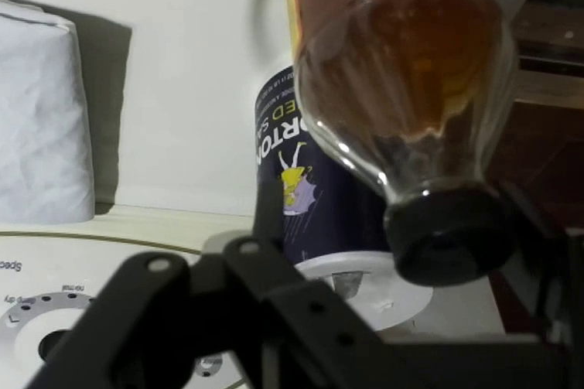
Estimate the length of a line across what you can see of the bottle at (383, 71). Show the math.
Real span ≈ 6.5 cm
Edges: (295, 80), (515, 59)
Apparent span = sqrt((515 - 295)^2 + (80 - 59)^2) = 221 px
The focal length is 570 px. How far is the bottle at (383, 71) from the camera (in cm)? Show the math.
Distance = focal length * real span / apparent span = 570 * 6.5 / 221 = 16.8 cm
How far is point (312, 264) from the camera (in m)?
0.25
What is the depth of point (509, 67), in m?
0.16
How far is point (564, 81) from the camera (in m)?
1.46
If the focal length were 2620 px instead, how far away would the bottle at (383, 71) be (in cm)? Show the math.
Distance = focal length * real span / apparent span = 2620 * 6.5 / 221 = 77.1 cm
